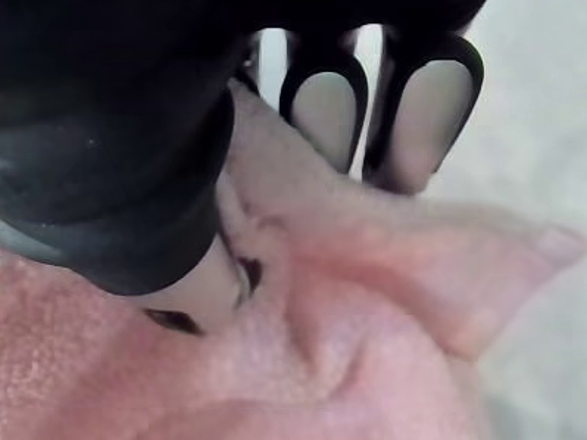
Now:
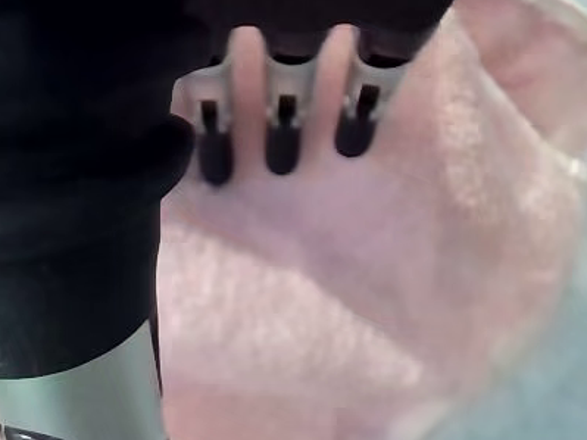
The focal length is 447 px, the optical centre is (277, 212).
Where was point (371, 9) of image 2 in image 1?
on the gripper
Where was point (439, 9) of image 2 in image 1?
on the gripper
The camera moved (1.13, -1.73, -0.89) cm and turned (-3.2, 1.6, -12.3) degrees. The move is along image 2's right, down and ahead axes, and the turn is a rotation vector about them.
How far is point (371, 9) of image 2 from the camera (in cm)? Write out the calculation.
Same point in image 1: it moves with the camera, so can't triangulate
Estimated depth: about 8.5 cm
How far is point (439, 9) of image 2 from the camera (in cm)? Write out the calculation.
Same point in image 1: it moves with the camera, so can't triangulate
Estimated depth: about 9.1 cm
